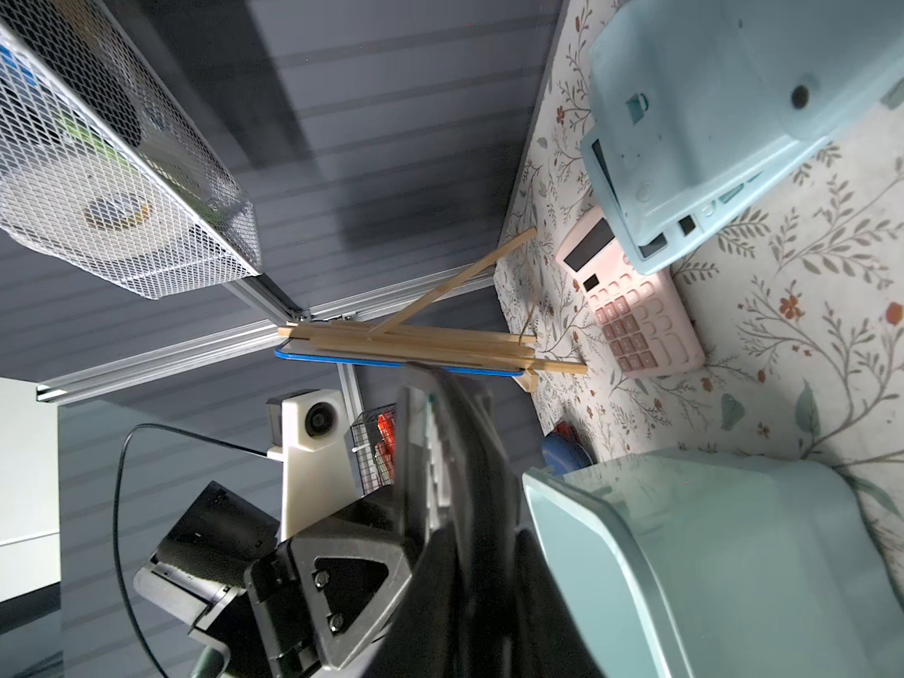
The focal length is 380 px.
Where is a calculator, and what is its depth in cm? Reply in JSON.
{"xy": [637, 304], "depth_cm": 32.7}
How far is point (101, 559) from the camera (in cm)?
69.8
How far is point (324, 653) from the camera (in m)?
0.194
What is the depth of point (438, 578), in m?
0.068
